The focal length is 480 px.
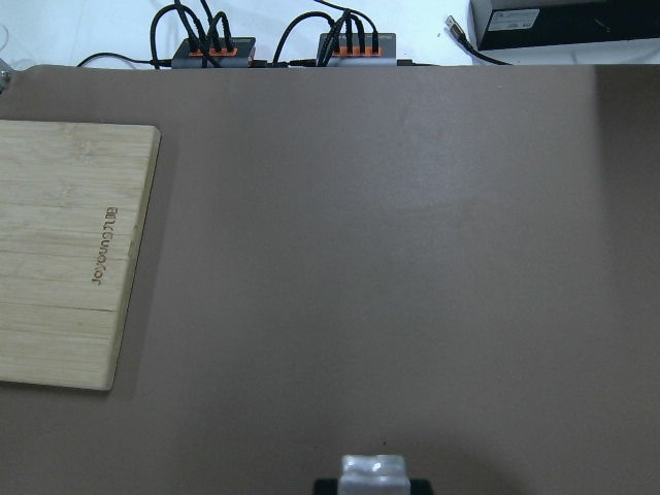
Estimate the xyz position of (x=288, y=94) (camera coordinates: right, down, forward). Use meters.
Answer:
(-0.042, -0.148, 0.466)

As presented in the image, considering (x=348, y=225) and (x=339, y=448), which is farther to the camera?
(x=348, y=225)

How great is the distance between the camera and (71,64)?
0.618 m

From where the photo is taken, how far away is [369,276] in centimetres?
41.0

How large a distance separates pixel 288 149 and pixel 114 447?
0.967 feet

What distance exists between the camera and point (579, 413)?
36.9cm

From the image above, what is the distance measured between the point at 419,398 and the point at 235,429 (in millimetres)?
149

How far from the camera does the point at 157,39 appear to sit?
61.9cm

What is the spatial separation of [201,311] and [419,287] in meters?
0.188

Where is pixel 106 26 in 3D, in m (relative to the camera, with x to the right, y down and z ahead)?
(-0.299, -0.293, 0.634)

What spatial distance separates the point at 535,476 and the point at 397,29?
51.1 centimetres

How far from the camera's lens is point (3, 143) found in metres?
0.463

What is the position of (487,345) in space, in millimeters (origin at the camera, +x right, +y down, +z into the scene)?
(127, 81, 388)

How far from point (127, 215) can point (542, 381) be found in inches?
14.88

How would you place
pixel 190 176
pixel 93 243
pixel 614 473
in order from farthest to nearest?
pixel 190 176 > pixel 93 243 > pixel 614 473

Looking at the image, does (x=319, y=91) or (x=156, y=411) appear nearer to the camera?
(x=156, y=411)

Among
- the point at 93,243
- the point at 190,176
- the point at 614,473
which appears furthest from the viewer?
the point at 190,176

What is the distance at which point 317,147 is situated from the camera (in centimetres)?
44.7

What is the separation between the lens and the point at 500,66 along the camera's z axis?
45.8 centimetres

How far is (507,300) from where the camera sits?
39.6cm

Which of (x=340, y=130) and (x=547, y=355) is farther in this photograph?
(x=340, y=130)

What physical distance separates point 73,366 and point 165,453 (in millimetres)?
104

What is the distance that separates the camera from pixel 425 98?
17.87 inches
